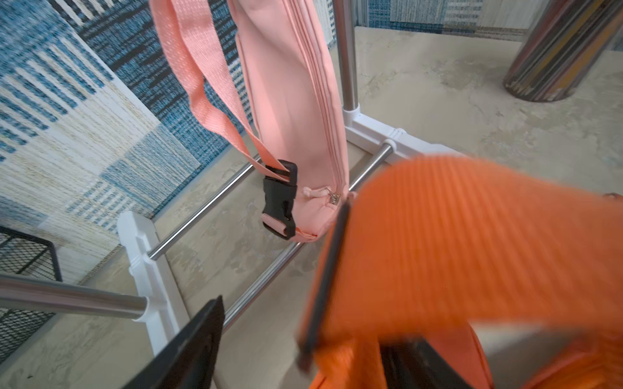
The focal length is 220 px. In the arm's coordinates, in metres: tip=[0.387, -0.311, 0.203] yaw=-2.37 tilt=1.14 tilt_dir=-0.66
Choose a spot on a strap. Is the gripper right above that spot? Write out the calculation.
Strap: pixel (187, 33)
Where the gripper would land: (351, 343)
Error right in the image ≈ -0.053 m
Error up in the image ≈ 0.141 m
Image right, in the arm's axes = (cos(yaw), sin(yaw)) = (cos(-2.37), sin(-2.37)) = (-0.717, -0.697)
Image up, in the arm's axes = (-sin(yaw), cos(yaw)) = (0.697, -0.717)
Move = error right × image right + error up × image up = -0.053 × (-0.717, -0.697) + 0.141 × (0.697, -0.717) = (0.136, -0.064) m
Target = tip + move = (0.387, -0.311) + (0.136, -0.064) = (0.523, -0.375) m
Length of the move = √(0.136² + (-0.064)²) = 0.150 m
Lined up (within 0.02 m)? 0.150 ≥ 0.02, so no
